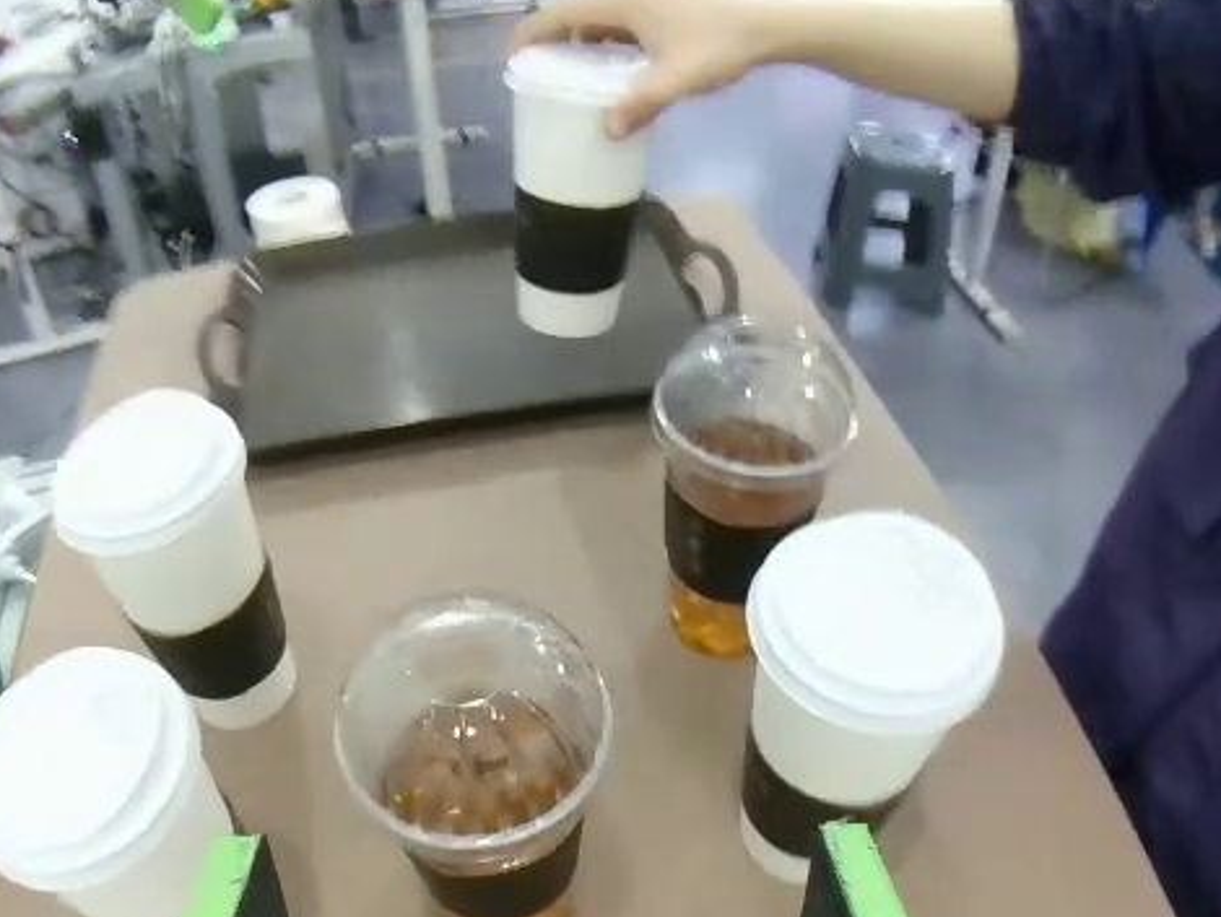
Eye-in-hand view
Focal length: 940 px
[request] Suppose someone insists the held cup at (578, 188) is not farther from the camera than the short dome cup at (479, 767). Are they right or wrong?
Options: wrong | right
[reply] wrong
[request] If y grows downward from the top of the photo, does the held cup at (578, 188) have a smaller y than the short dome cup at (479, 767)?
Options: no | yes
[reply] yes
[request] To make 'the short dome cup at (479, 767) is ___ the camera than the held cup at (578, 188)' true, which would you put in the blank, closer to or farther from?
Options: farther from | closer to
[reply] closer to
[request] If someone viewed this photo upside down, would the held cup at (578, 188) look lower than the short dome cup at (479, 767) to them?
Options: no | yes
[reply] yes
